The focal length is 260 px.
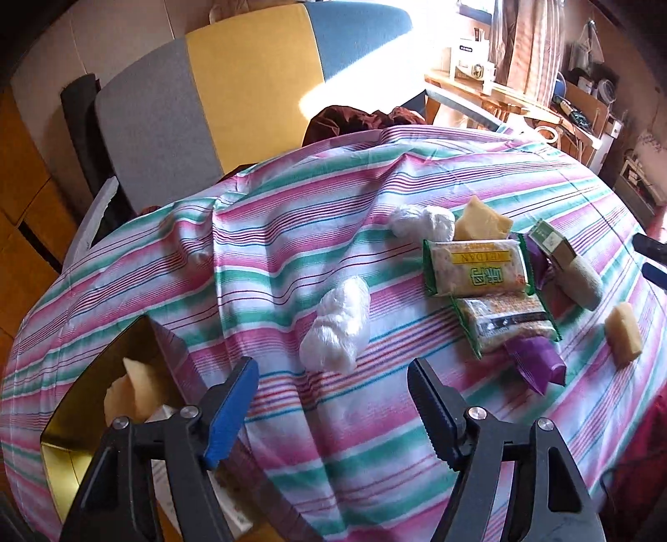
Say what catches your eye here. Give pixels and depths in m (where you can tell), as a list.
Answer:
- gold tin (62, 442)
- yellow sponge (124, 392): 0.142 m
- purple wrapper (537, 367): 0.142 m
- striped tablecloth (375, 437): 0.159 m
- dark red cloth (358, 121): 0.473 m
- chair (234, 84): 0.529 m

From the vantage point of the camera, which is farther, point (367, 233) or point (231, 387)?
point (367, 233)

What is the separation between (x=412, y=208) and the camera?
238 millimetres

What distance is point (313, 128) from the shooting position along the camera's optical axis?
0.488 m

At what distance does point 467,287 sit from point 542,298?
0.370 feet

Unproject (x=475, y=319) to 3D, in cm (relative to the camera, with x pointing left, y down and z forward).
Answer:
(-11.4, 2.2, 18.1)

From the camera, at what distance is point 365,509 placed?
129mm

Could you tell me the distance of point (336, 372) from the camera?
0.187m

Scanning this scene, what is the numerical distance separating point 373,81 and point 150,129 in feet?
2.429

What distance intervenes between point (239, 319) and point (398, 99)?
2.992 feet

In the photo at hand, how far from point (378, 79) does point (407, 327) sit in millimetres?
858

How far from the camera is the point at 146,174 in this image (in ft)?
2.049

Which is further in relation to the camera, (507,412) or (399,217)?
(399,217)

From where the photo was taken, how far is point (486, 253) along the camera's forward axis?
20.0cm

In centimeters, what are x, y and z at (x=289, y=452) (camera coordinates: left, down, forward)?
(3.0, 11.5, 15.7)

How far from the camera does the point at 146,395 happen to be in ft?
0.452

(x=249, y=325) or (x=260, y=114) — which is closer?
(x=249, y=325)

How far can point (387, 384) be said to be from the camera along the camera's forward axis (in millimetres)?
180
